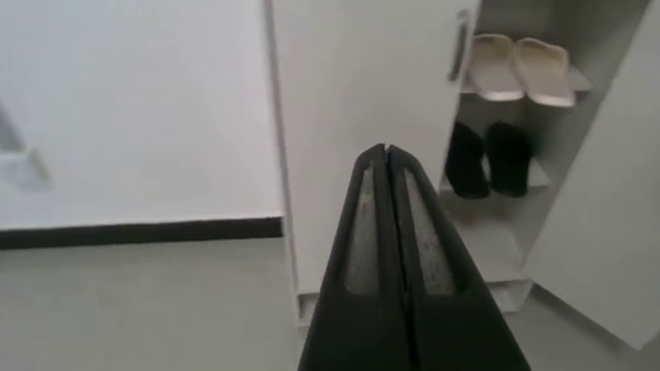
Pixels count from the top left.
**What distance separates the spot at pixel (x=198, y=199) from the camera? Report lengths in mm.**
1078

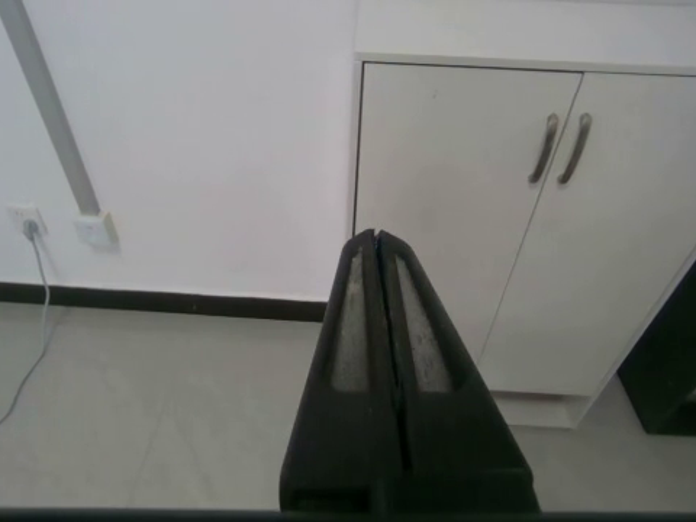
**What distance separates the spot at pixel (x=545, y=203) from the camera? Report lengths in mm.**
655

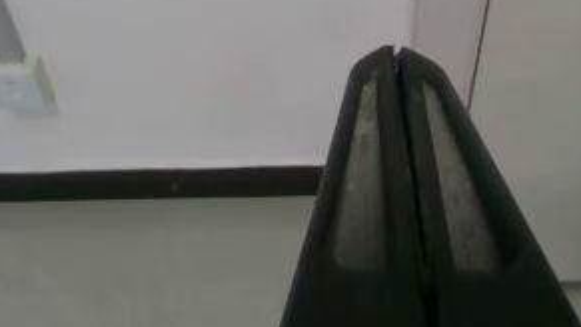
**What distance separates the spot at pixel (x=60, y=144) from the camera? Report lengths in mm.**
1077

